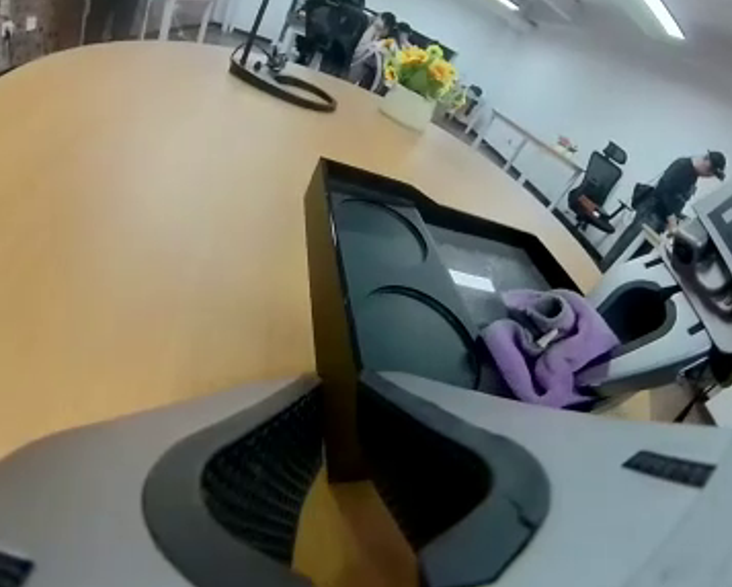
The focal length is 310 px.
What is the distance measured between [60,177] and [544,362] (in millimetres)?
352

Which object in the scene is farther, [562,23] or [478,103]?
[478,103]

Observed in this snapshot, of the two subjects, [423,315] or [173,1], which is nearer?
[423,315]

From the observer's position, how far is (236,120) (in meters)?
0.315

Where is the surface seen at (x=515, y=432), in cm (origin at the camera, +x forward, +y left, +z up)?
(7.7, -3.8, -3.6)

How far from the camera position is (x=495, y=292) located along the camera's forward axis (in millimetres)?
230

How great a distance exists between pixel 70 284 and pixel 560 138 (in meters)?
3.843

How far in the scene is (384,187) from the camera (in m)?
0.249

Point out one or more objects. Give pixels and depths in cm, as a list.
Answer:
- cloth (548,345): 19.0 cm

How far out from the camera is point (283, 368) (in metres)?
0.162

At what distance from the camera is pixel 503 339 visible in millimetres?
191

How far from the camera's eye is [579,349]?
7.17 inches

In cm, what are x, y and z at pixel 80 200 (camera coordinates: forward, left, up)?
(15.5, 19.1, 5.1)

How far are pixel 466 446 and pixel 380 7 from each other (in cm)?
560.4

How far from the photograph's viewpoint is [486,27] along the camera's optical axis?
12.581 ft

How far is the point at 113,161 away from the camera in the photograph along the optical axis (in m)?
0.187

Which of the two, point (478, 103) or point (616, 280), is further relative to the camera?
point (478, 103)

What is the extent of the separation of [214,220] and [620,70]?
4.902 meters
